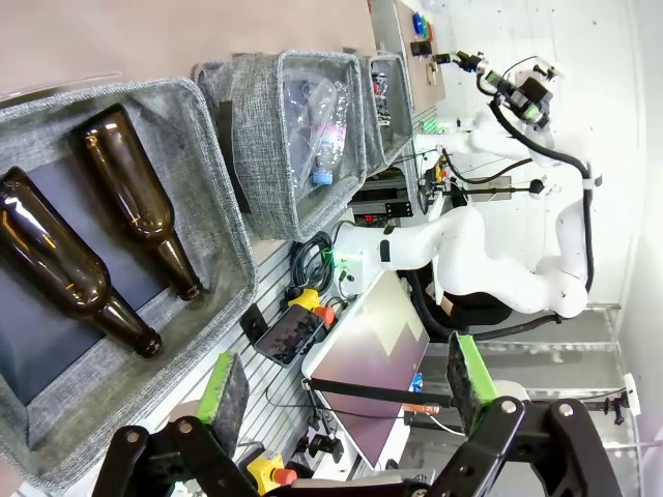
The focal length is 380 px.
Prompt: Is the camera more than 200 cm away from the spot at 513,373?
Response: yes

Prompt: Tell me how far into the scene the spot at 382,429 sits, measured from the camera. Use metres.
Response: I'd estimate 0.972 m.

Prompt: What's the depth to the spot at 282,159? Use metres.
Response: The spot at 282,159 sits about 0.375 m away.

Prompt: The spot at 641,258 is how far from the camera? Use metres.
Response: Looks like 2.807 m.

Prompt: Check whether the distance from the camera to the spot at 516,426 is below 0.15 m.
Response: yes

